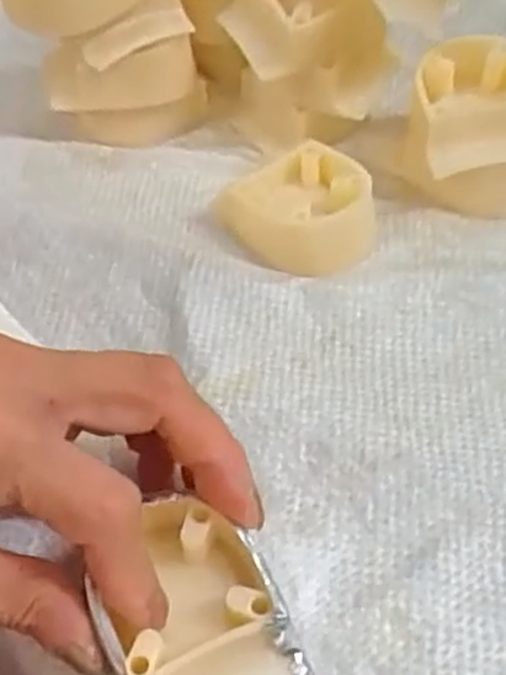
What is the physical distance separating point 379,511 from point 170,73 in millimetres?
207

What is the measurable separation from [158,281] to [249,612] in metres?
0.141

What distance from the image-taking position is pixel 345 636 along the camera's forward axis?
211mm

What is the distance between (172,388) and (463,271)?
145 millimetres

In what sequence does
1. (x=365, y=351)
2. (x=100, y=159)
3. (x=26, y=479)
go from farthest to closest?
(x=100, y=159)
(x=365, y=351)
(x=26, y=479)

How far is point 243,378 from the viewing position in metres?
0.266

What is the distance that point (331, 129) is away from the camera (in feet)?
1.149

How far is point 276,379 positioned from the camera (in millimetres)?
267

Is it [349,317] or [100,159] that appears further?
[100,159]

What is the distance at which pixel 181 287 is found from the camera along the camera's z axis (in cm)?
29.8

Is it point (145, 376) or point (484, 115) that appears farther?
point (484, 115)

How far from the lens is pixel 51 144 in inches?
13.94

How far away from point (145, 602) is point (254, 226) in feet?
0.533

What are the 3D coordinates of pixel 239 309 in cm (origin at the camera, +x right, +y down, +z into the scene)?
(-0.5, -0.9, 29.1)

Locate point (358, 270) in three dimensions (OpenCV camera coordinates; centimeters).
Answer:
(4.0, -2.4, 30.9)

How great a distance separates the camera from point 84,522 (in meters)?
0.180

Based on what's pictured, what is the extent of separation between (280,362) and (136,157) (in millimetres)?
133

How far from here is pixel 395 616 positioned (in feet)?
0.698

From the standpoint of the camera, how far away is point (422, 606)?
215mm

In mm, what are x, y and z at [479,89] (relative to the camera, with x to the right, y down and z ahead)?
(92, -99, 343)

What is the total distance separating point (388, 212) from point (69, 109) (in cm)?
13.7

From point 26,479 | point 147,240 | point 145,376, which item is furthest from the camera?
point 147,240

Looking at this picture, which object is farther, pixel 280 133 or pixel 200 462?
pixel 280 133
